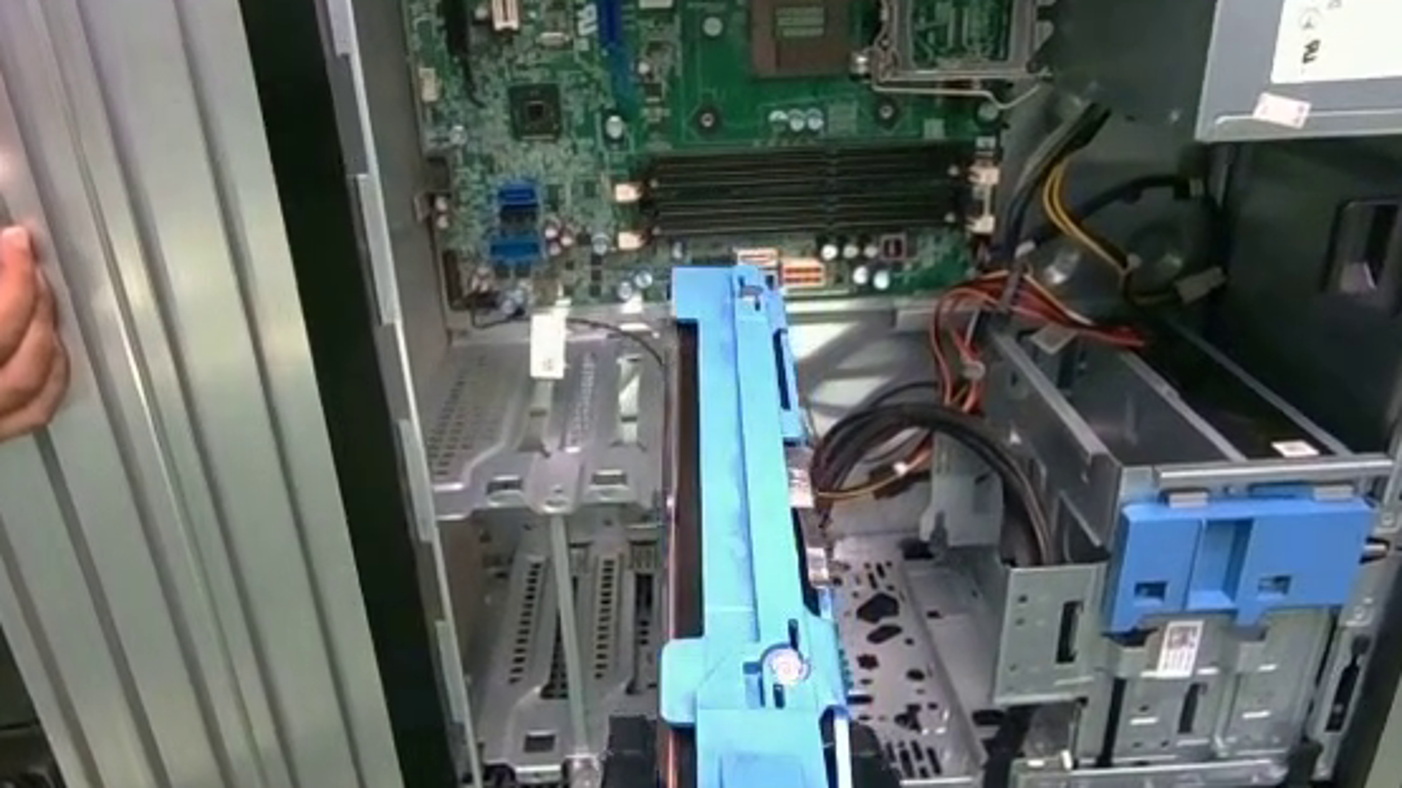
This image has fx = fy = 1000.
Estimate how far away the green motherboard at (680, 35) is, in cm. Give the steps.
Physical size ≈ 24.6 cm
Edges: (407, 35), (1026, 35)
Size in pixels = 1026 - 407 = 619 px
Depth = focal length * physical size / size in pixels = 1000 * 24.6 / 619 = 39.7 cm
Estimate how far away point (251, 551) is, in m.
0.53
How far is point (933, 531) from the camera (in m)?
0.46
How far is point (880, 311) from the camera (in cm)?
47.1
